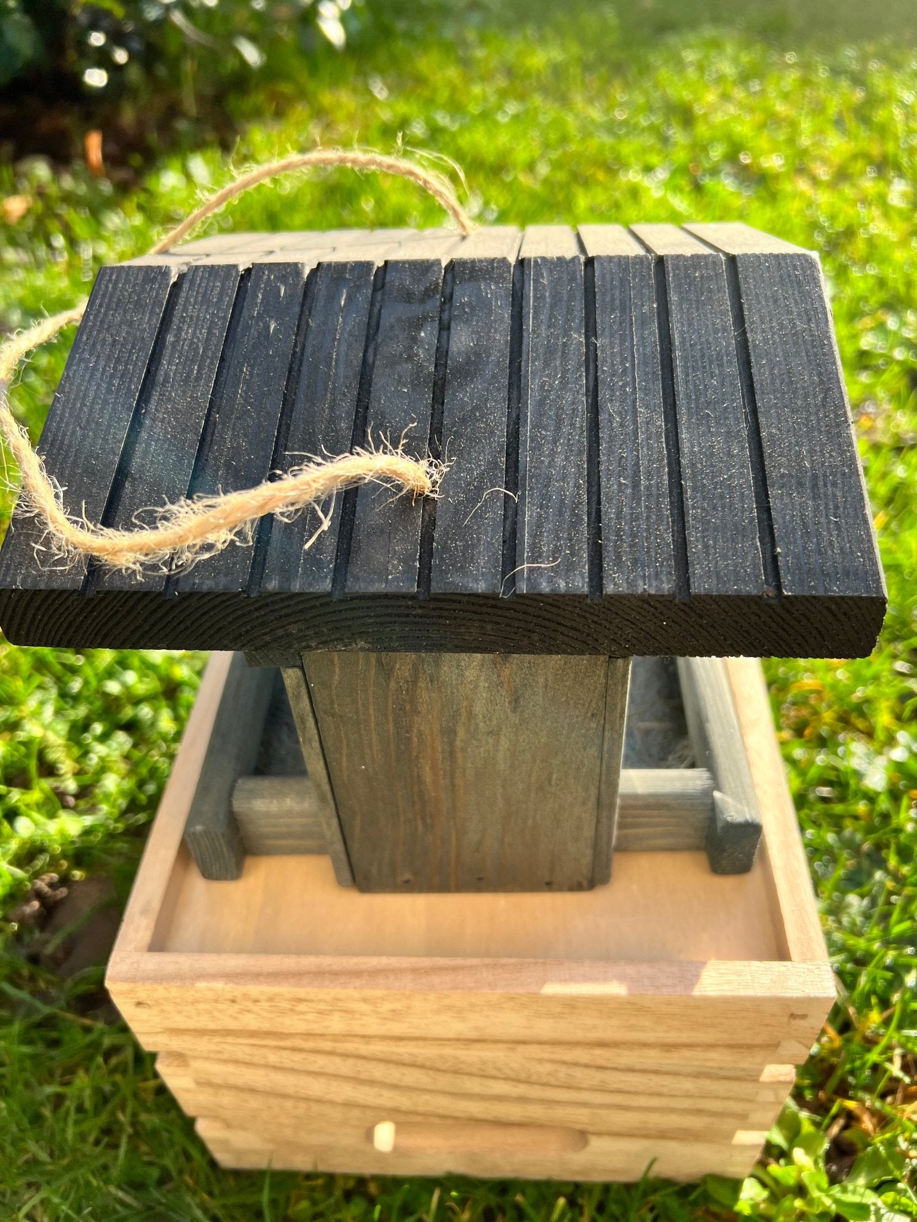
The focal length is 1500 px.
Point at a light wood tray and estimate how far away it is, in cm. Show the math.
Position in the image: (479, 1001)
Opposite edges: (117, 1001), (831, 996)
Size in the image = √((831 − 117)² + (1001 − 996)²) = 714 px
True size ≈ 18.0 cm
Distance = focal length × true size ÷ size in the image = 1500 × 18.0 ÷ 714 = 37.8 cm
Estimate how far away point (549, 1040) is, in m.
0.37
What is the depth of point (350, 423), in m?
0.31
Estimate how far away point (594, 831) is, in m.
0.37
